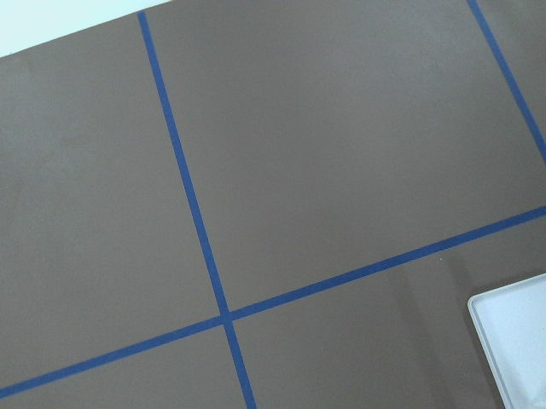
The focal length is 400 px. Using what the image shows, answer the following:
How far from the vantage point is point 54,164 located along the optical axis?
48.2cm

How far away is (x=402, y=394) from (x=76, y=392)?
1.140 feet

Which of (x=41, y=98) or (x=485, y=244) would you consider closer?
(x=485, y=244)

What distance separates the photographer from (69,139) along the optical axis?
0.488 meters

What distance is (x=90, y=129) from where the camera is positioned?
489 mm

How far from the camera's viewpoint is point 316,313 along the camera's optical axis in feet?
1.417

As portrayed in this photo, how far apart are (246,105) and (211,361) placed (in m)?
0.299

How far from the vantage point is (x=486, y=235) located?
0.439 m

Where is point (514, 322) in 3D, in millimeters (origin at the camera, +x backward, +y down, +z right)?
(-418, 122, 254)

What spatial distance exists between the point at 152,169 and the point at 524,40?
0.478m

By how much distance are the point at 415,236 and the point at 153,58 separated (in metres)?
0.386

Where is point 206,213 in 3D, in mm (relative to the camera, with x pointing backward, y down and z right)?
(-460, 8, -77)

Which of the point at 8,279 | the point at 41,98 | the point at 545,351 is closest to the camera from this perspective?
the point at 545,351

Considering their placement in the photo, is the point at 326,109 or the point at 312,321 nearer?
the point at 312,321

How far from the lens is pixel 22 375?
434 millimetres

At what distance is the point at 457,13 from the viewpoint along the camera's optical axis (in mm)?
493

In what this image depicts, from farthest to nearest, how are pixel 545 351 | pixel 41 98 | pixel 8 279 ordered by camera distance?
1. pixel 41 98
2. pixel 8 279
3. pixel 545 351

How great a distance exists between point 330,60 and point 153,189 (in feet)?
0.877

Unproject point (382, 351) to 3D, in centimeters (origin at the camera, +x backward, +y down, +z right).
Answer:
(-42.1, 15.4, 11.6)

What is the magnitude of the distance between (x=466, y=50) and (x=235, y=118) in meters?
0.293

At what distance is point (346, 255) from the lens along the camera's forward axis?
443mm

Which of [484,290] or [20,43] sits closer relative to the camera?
[484,290]

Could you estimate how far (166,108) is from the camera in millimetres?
489
